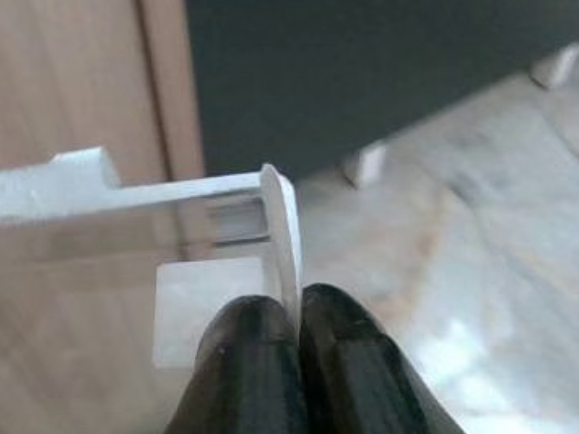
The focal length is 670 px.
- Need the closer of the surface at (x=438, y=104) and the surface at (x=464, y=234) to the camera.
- the surface at (x=438, y=104)
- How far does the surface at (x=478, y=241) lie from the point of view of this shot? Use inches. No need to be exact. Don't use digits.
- thirty-seven inches
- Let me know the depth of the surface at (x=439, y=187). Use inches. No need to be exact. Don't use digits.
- thirty-nine inches
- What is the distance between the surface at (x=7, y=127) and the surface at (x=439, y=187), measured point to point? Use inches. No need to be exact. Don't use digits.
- thirty-three inches
